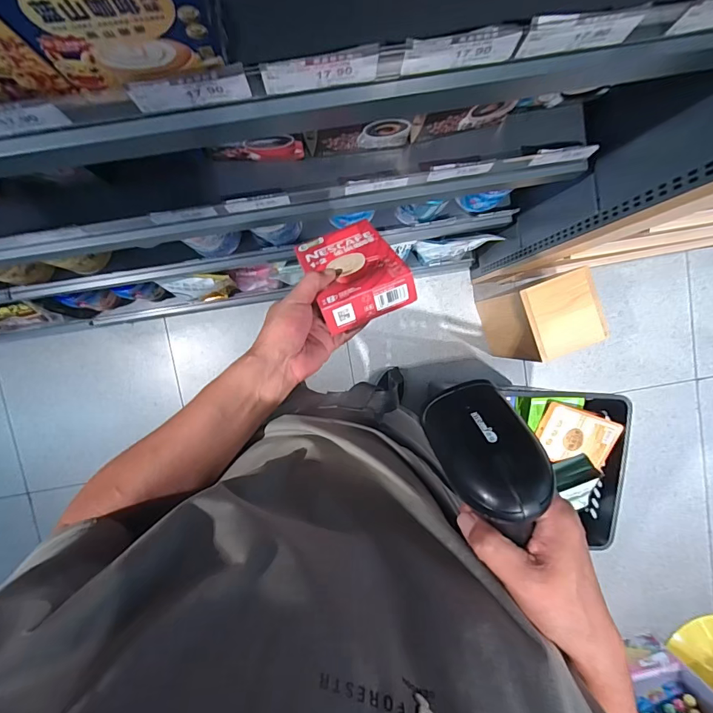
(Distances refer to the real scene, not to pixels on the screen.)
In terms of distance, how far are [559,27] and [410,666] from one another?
1.578 ft

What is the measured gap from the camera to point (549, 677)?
0.726ft

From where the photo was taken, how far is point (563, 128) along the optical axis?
0.695m

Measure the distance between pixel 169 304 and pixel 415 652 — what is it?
122.2 centimetres

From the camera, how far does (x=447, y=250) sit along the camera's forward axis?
1122 mm

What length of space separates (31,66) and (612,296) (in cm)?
154.4

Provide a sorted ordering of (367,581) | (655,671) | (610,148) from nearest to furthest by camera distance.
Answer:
(367,581) → (610,148) → (655,671)

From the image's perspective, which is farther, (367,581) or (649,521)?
(649,521)

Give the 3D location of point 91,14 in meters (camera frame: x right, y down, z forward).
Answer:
(-0.175, -0.225, 0.282)

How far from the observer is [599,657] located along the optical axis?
26.8 cm

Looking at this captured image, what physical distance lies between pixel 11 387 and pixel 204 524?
4.936ft

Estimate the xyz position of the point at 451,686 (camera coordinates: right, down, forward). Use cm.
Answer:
(4.8, 16.6, 19.8)

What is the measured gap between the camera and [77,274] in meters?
0.946

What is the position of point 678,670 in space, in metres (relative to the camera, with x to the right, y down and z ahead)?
(1.050, 1.028, 1.315)

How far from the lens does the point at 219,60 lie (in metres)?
0.344

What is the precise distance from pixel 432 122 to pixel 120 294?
0.906 meters

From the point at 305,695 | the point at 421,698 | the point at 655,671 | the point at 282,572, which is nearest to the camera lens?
the point at 305,695

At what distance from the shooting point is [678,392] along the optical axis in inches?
57.33

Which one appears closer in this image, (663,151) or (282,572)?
(282,572)

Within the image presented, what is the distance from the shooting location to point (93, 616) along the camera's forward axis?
0.613ft

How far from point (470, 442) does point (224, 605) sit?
176 mm

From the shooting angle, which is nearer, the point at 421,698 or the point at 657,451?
the point at 421,698

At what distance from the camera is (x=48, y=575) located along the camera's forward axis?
213mm
